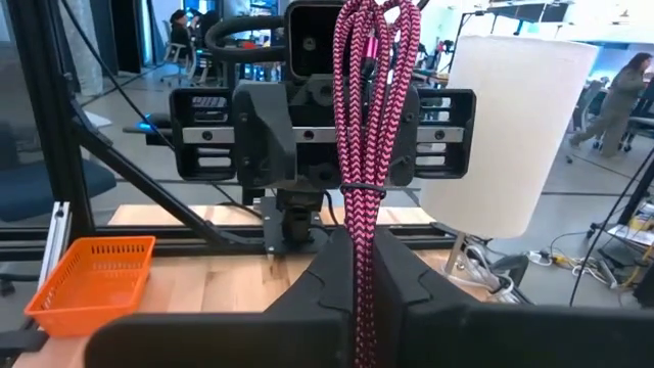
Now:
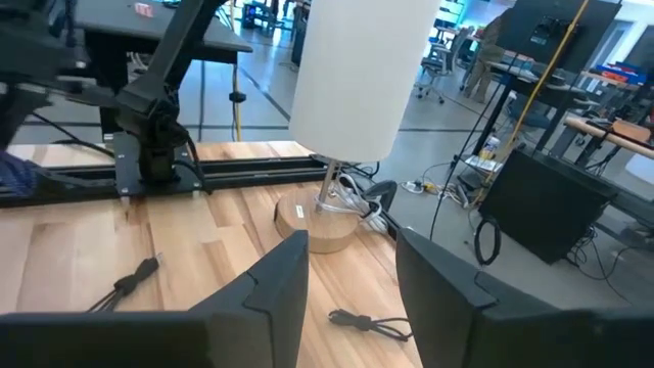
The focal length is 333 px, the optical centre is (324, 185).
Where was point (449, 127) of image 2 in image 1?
[581, 190]
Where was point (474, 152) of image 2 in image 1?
[621, 221]
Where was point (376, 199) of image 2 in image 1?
[505, 274]
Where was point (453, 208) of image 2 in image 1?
[595, 287]
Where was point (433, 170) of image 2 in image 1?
[564, 239]
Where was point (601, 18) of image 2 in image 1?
out of view
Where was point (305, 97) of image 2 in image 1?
hidden
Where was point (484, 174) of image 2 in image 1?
[639, 249]
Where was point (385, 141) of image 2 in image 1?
[521, 217]
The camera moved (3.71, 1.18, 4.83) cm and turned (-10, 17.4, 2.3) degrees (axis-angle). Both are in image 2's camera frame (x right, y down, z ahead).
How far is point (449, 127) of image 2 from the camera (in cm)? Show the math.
In image 1: (581, 190)
Lens distortion: small
With the camera's turn undone = (581, 190) rotated by (10, -17.4, -2.3) degrees = (448, 128)
Disparity in x = 448 − 449 = -1 px, too small to triangulate
Depth by eye ≈ 428.4 cm
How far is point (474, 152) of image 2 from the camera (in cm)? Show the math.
In image 1: (621, 221)
Lens distortion: small
With the camera's turn undone = (621, 221) rotated by (10, -17.4, -2.3) degrees = (474, 153)
Disparity in y = 153 − 152 = 1 px, too small to triangulate
Depth by eye ≈ 320.5 cm
